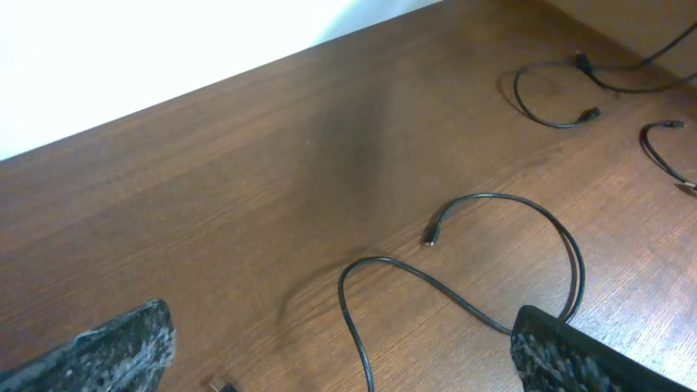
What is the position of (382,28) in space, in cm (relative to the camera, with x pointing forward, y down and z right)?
(70.9, -33.8, 6.8)

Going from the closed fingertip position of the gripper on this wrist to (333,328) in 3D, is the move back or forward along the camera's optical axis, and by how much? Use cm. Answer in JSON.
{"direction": "forward", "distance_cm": 29.1}

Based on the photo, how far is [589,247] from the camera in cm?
46.8

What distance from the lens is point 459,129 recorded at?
1.868 feet

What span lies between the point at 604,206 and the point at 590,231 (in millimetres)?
57

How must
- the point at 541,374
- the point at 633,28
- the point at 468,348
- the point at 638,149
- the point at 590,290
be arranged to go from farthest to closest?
the point at 633,28 → the point at 638,149 → the point at 590,290 → the point at 468,348 → the point at 541,374

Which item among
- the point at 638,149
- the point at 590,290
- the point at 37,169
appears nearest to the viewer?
the point at 590,290

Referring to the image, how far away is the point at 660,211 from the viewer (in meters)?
0.51

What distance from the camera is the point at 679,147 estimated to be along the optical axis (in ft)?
1.92

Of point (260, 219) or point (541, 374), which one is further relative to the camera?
point (260, 219)

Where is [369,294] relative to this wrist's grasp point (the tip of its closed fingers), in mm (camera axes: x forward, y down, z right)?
(315, 80, 25)

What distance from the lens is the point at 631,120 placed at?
61.4 cm

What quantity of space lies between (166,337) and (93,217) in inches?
17.34

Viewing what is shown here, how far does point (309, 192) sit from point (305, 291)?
13.7cm

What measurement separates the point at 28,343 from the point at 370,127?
0.48 m

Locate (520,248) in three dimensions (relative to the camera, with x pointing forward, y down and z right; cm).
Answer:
(45.8, 6.8, 22.2)

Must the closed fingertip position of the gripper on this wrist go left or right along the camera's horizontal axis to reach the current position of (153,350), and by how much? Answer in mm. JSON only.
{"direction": "left", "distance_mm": 46}

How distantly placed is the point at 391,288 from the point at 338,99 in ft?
1.06

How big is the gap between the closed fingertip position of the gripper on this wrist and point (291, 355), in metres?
0.31

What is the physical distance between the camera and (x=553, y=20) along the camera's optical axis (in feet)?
2.56

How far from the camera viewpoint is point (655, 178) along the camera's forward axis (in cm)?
54.3

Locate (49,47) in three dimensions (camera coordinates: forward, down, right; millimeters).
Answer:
(417, -178, -357)

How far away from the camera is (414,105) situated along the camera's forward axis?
0.59 m

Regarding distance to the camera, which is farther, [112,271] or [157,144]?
[157,144]

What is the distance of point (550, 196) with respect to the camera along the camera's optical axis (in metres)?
0.51

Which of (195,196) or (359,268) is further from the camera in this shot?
(195,196)

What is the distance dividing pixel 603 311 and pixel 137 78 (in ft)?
2.26
